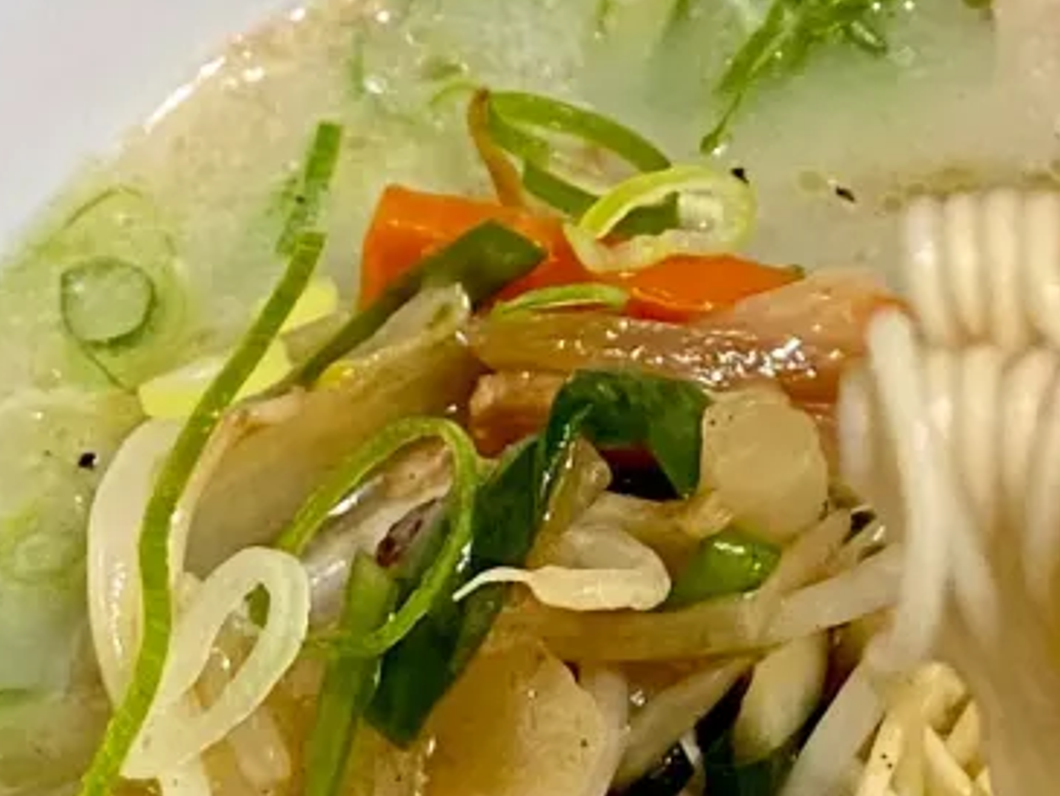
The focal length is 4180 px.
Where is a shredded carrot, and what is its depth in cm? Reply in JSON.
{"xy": [643, 286], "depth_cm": 30.7}
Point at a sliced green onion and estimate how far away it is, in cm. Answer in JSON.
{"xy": [158, 547], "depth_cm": 29.2}
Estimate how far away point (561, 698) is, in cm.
28.3
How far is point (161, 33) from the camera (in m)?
0.333
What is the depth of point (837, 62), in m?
0.339
